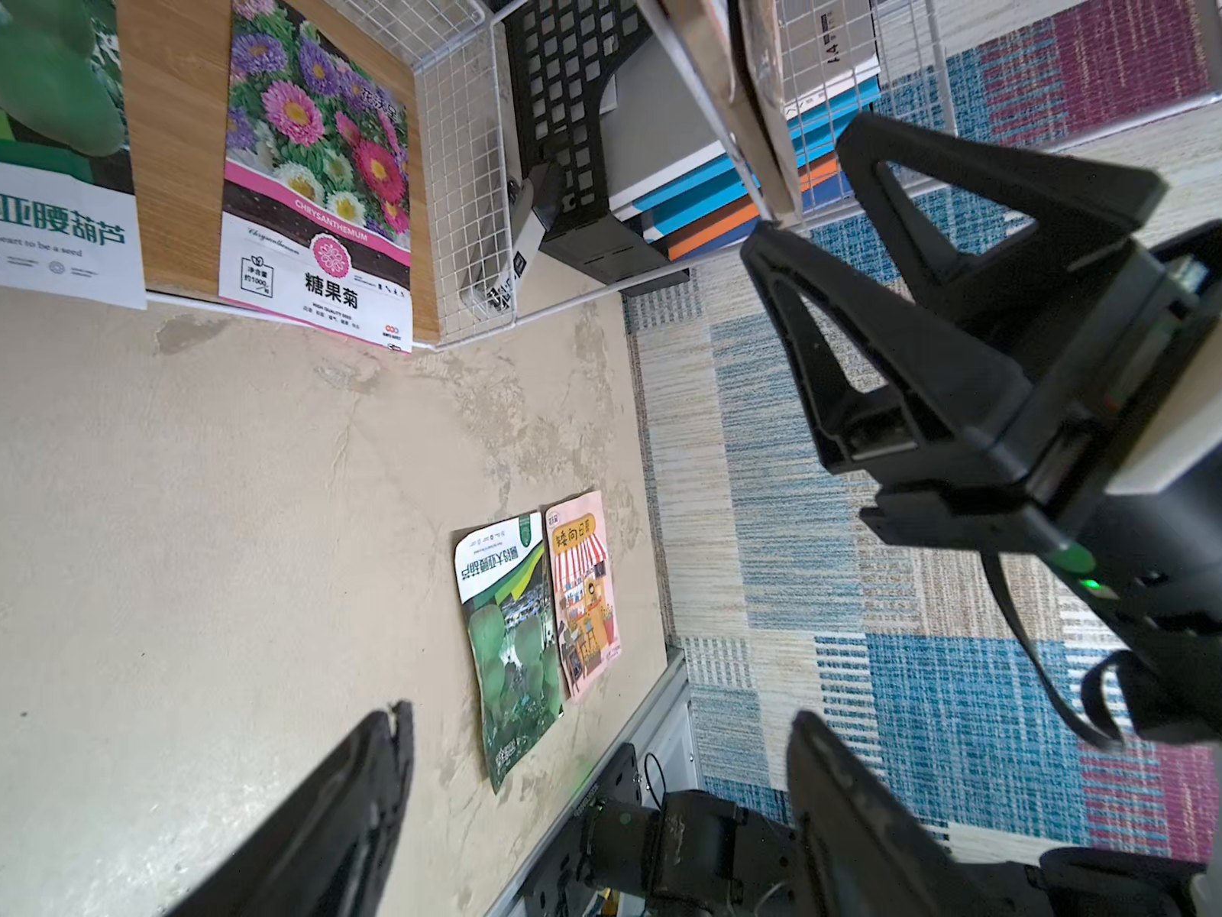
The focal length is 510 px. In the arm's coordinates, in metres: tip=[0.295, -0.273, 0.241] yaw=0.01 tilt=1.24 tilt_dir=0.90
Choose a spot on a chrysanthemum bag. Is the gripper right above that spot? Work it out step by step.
Chrysanthemum bag: at (320, 173)
Going straight down, the gripper lands at: (87, 692)
Offset right in the picture ≈ 0.029 m
Offset up in the picture ≈ 0.260 m
Picture right, in the arm's axes = (cos(yaw), sin(yaw)) = (cos(0.01), sin(0.01)) = (1.000, 0.010)
Picture up, in the arm's axes = (-sin(yaw), cos(yaw)) = (-0.010, 1.000)
Move = offset right × picture right + offset up × picture up = 0.029 × (1.000, 0.010) + 0.260 × (-0.010, 1.000) = (0.026, 0.260) m
Target = tip + move = (0.295, -0.273) + (0.026, 0.260) = (0.321, -0.013) m
Length of the move = √(0.026² + 0.260²) = 0.261 m
Lined up (within 0.02 m)? 0.261 ≥ 0.02, so no
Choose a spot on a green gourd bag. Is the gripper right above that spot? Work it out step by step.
Green gourd bag: at (7, 120)
Going straight down, the gripper lands at: (87, 692)
Offset right in the picture ≈ -0.079 m
Offset up in the picture ≈ 0.182 m
Picture right, in the arm's axes = (cos(yaw), sin(yaw)) = (cos(0.01), sin(0.01)) = (1.000, 0.010)
Picture up, in the arm's axes = (-sin(yaw), cos(yaw)) = (-0.010, 1.000)
Move = offset right × picture right + offset up × picture up = -0.079 × (1.000, 0.010) + 0.182 × (-0.010, 1.000) = (-0.081, 0.181) m
Target = tip + move = (0.295, -0.273) + (-0.081, 0.181) = (0.214, -0.092) m
Length of the move = √((-0.081)² + 0.181²) = 0.198 m
Lined up (within 0.02 m)? 0.198 ≥ 0.02, so no
